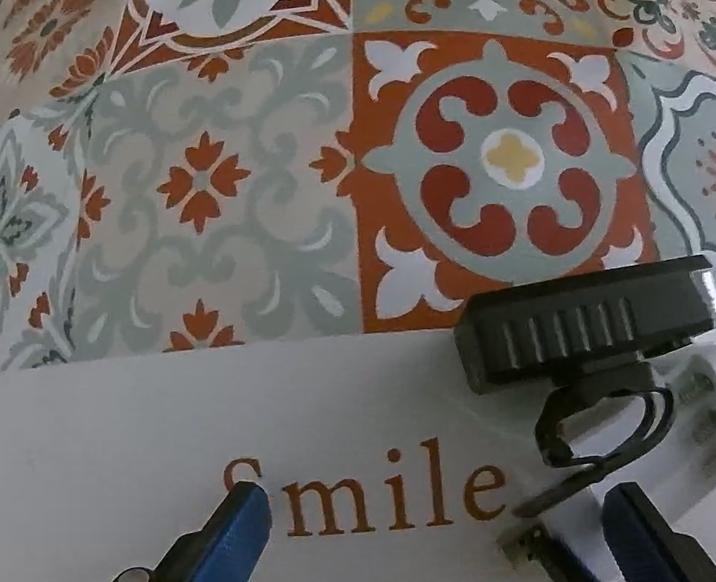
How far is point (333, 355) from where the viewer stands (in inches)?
4.87

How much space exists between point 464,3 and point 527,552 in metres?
0.19

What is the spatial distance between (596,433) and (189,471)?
0.12 metres

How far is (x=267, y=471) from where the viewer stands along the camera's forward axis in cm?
12.0

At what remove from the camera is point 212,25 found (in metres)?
0.14

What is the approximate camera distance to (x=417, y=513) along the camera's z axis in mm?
117

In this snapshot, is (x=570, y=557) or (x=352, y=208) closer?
(x=570, y=557)

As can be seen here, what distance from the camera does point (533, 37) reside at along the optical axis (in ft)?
0.45

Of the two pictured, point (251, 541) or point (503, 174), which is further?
point (503, 174)

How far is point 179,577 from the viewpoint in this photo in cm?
7.1

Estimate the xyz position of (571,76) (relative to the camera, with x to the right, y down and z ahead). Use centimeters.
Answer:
(6.9, -7.8, 13.3)

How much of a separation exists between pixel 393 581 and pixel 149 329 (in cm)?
10.4

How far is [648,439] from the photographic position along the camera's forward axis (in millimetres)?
91

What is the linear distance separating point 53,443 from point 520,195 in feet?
0.56

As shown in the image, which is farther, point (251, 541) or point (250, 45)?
point (250, 45)

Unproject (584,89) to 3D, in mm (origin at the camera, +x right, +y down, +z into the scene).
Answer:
(73, -73, 132)

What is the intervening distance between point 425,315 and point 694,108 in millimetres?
136

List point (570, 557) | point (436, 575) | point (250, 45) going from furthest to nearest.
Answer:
point (250, 45), point (436, 575), point (570, 557)

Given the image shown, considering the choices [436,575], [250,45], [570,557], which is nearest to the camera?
[570,557]

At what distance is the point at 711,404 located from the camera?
105mm

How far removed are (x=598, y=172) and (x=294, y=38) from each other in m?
0.11

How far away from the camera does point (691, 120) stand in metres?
0.13

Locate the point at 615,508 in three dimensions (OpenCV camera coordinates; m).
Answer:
(0.062, 0.052, 0.088)
